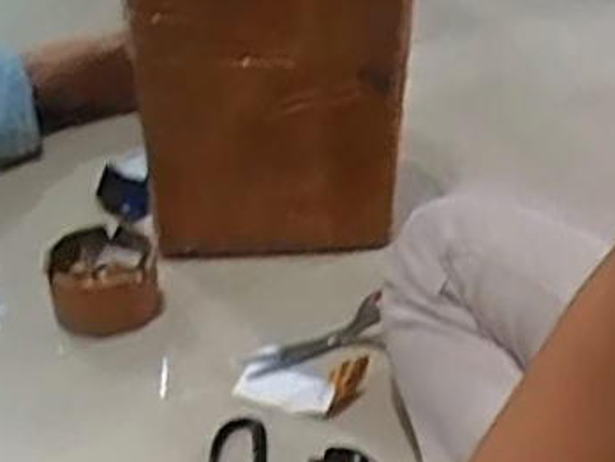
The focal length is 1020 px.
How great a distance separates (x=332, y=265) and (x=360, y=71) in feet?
0.54

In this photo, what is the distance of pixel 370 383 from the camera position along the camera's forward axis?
695 mm

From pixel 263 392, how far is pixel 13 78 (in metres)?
0.39

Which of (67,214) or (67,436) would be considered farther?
(67,214)

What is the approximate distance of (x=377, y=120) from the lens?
2.606 feet

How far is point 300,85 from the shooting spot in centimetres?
75.3

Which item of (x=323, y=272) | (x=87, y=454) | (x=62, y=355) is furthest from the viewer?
(x=323, y=272)

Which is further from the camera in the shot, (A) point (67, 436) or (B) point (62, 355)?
(B) point (62, 355)

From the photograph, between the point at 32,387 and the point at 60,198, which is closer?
the point at 32,387

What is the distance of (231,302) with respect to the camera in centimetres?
78.8

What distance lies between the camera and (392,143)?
2.656 feet

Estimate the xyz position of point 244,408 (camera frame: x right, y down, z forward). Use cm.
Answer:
(-4.2, 11.8, 68.3)

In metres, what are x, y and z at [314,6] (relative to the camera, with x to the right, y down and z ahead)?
(0.005, -0.164, 0.736)

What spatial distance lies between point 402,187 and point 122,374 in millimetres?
267

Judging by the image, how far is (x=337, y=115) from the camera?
77.6cm

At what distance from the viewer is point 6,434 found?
2.139ft

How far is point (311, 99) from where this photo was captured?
76.3 centimetres

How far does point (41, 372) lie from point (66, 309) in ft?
0.15

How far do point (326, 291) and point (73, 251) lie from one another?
202 mm

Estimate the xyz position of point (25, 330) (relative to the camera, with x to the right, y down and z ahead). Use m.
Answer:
(-0.207, 0.073, 0.754)

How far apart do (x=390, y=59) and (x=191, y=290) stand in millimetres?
233

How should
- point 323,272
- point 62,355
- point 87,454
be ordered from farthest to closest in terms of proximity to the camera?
point 323,272 > point 62,355 > point 87,454

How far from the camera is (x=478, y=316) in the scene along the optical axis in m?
0.59
